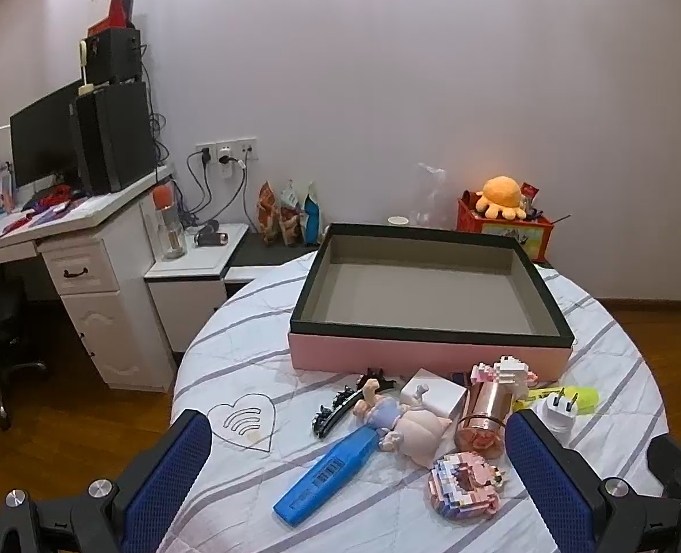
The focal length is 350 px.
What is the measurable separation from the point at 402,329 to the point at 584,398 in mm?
202

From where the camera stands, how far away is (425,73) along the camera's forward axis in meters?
1.107

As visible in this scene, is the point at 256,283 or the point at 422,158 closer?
the point at 256,283

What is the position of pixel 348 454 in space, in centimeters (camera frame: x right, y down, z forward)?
(0.5, 13.6, 24.8)

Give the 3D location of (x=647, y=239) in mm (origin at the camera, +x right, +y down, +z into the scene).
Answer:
(1630, -250, 1360)

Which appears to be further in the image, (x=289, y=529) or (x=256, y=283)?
(x=256, y=283)

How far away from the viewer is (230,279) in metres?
1.126

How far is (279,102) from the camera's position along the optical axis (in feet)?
3.884

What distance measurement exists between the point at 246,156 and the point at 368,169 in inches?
18.42

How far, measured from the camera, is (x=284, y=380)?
0.335 metres

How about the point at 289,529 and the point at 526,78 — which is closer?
the point at 289,529

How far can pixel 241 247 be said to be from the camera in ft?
4.288

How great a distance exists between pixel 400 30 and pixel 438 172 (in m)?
0.552

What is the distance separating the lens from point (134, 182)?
107.6 centimetres

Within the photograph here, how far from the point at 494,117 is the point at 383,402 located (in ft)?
4.155

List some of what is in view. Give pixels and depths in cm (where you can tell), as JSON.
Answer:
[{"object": "low white cabinet", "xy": [191, 276], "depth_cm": 109.8}, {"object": "white desk", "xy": [76, 253], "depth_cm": 87.2}, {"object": "dark monitor", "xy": [42, 144]}, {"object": "black computer case", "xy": [117, 133], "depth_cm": 94.1}]

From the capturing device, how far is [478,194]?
4.095ft

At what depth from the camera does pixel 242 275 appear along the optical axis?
1.137 m
